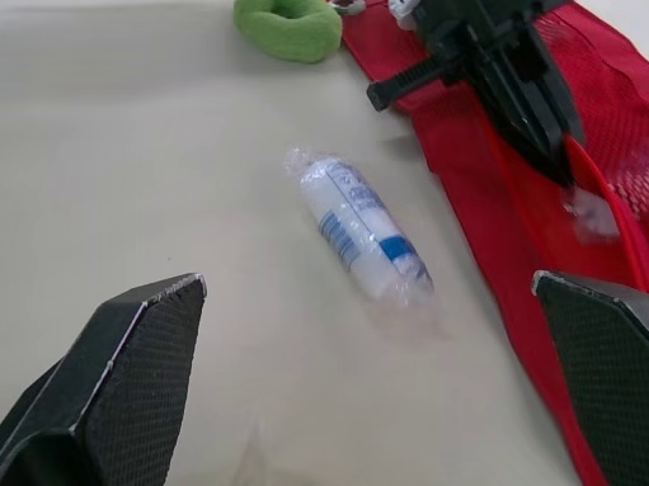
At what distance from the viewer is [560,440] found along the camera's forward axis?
0.183 m

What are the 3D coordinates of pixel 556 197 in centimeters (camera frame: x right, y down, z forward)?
(10.6, -2.1, 22.6)

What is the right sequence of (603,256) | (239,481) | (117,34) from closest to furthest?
(239,481)
(603,256)
(117,34)

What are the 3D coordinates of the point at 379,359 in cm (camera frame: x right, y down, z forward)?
(2.2, 4.6, 19.4)

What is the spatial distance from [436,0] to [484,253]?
0.118 metres

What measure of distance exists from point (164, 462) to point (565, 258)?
19.2 cm

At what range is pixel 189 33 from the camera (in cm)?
29.8

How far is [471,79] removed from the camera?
0.237 m

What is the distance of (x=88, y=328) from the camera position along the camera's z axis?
0.234 ft

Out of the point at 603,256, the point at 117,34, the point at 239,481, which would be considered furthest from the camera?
the point at 117,34

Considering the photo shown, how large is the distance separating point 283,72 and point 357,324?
0.532 feet

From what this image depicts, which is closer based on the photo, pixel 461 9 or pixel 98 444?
pixel 98 444

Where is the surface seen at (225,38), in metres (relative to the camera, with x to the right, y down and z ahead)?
(-0.060, -0.123, 0.300)

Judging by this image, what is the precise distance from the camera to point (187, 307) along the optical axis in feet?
0.304

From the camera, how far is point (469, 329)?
20.7 cm

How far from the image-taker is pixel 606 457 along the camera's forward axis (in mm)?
76

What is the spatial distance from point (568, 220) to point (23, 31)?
31.0cm

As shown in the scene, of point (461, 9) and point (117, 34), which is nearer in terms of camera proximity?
point (461, 9)

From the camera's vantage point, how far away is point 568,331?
0.292 feet

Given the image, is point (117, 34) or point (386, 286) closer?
point (386, 286)

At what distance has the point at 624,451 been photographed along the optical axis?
2.84 inches

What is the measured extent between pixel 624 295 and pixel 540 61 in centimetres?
18.0
